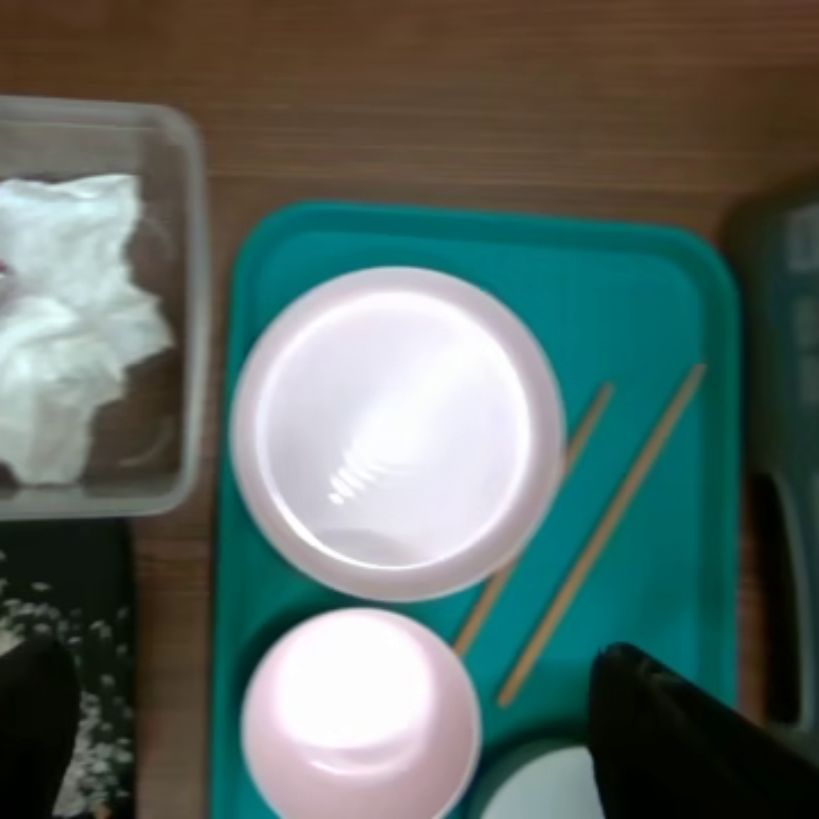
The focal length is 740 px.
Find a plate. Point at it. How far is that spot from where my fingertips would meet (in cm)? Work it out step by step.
Where the fingertips would meet: at (329, 673), depth: about 9.5 cm
Plate: at (396, 428), depth: about 43.1 cm
Forward = object depth - fingertip depth = 43.1 - 9.5 = 33.6 cm
Right of the fingertips: about 3.6 cm
Down from the fingertips: about -2.4 cm
Total distance = sqrt(forward^2 + right^2 + down^2) = sqrt(33.6^2 + 3.6^2 + (-2.4)^2) = 33.9 cm
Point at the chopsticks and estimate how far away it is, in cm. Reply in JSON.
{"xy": [601, 531], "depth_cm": 44.1}
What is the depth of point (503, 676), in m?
0.433
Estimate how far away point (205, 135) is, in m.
0.434
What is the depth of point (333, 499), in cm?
42.4
